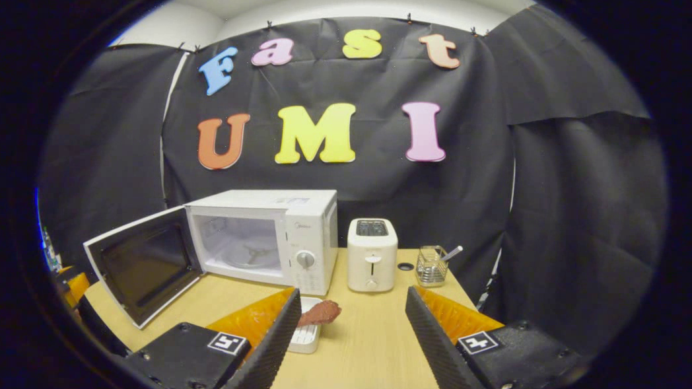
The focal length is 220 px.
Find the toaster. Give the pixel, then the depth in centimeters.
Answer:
(372,255), 48.9 centimeters

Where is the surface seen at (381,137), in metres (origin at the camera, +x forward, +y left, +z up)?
(0.851, -0.150, 0.275)

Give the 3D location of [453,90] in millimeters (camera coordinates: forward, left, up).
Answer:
(775, -489, 556)

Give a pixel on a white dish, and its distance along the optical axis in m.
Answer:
(306, 340), 0.281 m

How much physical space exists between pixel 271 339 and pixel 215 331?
2.7 cm

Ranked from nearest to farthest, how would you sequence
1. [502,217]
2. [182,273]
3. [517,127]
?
[182,273]
[517,127]
[502,217]

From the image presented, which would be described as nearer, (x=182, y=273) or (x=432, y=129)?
(x=182, y=273)

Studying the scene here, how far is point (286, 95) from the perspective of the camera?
0.85 metres

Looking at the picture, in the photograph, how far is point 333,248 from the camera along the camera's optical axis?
0.62m

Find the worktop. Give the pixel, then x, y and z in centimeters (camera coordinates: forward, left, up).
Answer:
(370,355), at (27.6, -4.4, -32.9)

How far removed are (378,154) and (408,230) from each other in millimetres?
393

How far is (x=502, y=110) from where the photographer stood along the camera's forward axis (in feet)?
2.43

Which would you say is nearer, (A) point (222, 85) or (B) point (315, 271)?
(B) point (315, 271)

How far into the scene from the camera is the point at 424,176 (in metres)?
0.85

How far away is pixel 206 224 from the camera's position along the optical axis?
0.58 meters

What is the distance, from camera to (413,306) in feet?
0.38

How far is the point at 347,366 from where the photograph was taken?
0.25 meters

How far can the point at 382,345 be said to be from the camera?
1.003ft

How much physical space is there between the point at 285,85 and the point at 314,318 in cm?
101.2

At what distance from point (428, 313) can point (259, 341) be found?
0.293 feet
